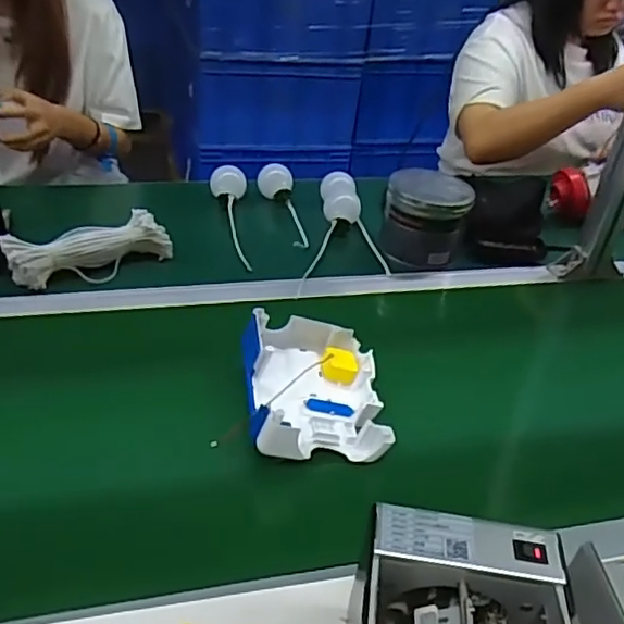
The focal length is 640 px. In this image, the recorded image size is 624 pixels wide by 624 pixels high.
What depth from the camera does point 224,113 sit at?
1929mm

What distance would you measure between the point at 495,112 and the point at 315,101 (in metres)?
0.979

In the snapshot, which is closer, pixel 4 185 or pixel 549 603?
pixel 549 603

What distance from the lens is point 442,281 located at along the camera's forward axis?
0.964 metres

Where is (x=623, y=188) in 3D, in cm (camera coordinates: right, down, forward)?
(43.5, -17.2, 89.6)

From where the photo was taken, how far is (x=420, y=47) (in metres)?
2.016

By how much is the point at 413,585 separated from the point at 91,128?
1.022 meters

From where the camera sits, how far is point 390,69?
79.22 inches

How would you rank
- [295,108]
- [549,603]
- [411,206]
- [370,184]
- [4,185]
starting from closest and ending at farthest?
[549,603], [411,206], [370,184], [4,185], [295,108]

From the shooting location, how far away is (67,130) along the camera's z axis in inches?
43.94

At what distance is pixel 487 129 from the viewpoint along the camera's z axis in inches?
45.51

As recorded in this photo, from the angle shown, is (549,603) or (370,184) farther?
(370,184)

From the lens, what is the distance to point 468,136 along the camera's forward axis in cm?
118.2

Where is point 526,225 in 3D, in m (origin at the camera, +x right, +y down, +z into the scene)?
(0.359, -0.145, 1.074)

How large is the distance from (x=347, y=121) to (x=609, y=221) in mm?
1287

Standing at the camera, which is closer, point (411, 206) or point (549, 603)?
point (549, 603)

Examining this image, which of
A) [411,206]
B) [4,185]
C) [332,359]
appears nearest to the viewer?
[332,359]

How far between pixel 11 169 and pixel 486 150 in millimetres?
905

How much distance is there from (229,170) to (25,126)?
0.333 metres

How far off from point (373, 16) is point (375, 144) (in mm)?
404

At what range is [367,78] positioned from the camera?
6.596 feet

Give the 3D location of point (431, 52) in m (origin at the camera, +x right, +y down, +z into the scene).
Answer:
(0.378, -0.824, 2.040)

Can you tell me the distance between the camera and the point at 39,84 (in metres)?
1.156
